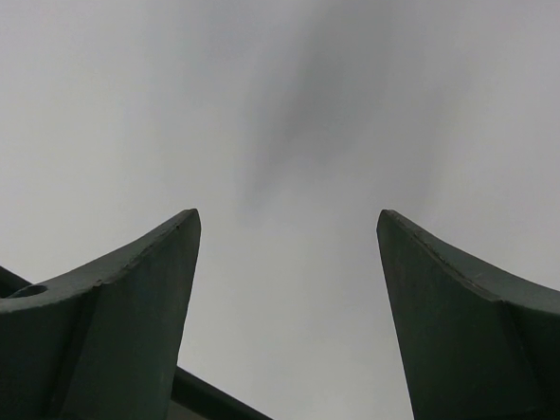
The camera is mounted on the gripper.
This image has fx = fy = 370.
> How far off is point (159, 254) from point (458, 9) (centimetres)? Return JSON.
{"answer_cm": 23.9}
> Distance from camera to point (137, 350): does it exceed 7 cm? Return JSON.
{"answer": true}
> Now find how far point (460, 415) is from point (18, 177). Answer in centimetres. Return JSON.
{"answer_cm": 31.4}
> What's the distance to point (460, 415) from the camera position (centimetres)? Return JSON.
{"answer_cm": 8.6}
